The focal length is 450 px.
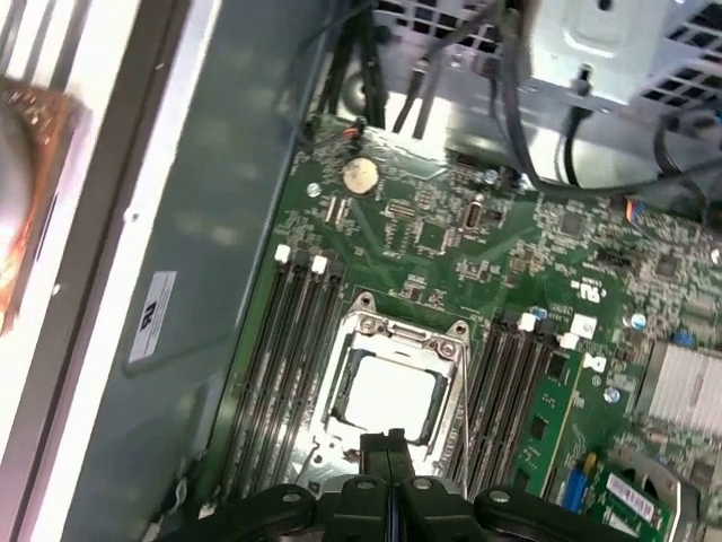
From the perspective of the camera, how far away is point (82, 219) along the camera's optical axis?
10.5cm

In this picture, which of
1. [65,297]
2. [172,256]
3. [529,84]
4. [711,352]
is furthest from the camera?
[711,352]

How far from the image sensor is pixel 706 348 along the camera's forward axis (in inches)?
9.87

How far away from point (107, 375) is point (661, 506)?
0.217 meters

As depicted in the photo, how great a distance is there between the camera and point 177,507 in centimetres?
23.4

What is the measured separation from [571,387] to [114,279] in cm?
20.7

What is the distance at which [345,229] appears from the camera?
255mm

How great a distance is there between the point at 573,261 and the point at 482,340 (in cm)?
6.9

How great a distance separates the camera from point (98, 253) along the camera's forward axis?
0.105m

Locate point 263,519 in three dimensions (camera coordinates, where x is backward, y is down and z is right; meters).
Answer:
(-0.095, 0.052, -0.020)

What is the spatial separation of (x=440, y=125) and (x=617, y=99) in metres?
0.112

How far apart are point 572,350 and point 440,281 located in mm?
77

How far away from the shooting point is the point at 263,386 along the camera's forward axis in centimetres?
25.0

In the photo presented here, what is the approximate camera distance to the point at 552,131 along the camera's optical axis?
268 mm

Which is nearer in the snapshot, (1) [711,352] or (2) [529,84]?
(2) [529,84]

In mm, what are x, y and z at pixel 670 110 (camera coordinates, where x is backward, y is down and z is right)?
(-261, -98, 184)

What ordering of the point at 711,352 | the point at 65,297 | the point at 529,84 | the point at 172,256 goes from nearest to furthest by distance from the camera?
the point at 65,297 → the point at 172,256 → the point at 529,84 → the point at 711,352

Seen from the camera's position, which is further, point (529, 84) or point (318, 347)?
point (318, 347)

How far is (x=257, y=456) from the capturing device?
252mm

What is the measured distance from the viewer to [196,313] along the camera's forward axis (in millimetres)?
185

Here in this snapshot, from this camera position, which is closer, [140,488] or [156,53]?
[156,53]

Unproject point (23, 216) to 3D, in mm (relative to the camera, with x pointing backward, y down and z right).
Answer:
(-270, -36, -205)

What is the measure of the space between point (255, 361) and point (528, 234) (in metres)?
0.170
